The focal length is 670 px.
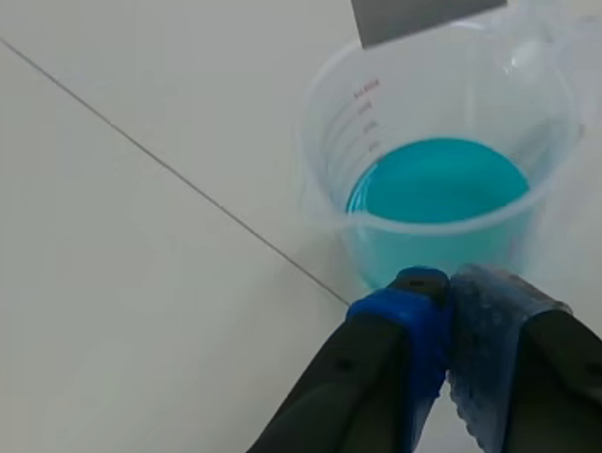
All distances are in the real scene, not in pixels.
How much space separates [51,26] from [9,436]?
0.246 meters

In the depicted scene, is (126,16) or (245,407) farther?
(126,16)

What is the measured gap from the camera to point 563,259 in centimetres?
26.9

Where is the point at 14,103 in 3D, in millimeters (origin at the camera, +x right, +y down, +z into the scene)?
(-157, -68, 399)

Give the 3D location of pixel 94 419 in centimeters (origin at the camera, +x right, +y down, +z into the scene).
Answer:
(-8.6, 8.1, 28.8)

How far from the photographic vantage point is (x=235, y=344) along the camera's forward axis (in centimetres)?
28.8

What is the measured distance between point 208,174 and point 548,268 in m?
0.169

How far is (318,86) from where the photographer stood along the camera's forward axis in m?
0.248

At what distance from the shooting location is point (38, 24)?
428mm

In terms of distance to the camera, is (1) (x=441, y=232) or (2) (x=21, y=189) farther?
(2) (x=21, y=189)

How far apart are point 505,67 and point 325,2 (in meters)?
0.160

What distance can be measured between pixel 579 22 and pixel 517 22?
108mm

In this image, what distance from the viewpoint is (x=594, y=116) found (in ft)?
0.984

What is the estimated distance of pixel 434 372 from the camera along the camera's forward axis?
0.118 m

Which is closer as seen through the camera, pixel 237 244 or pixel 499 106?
pixel 499 106

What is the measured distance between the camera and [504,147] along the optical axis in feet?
0.891

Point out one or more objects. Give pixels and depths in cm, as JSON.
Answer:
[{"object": "blue solution", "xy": [437, 184], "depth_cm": 28.3}]

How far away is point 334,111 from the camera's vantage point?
25.5 cm
